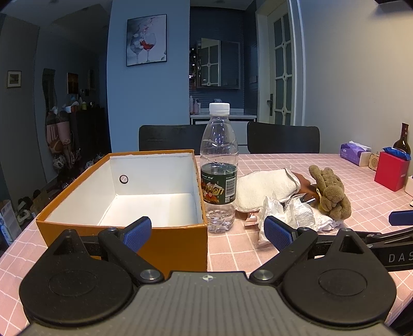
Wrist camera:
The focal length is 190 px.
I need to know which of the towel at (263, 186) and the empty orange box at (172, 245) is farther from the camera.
towel

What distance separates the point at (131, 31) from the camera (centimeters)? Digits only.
149.9

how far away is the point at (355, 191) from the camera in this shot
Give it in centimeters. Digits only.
45.7

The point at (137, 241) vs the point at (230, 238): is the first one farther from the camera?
No.

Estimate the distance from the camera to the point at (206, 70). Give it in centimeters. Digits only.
224.4

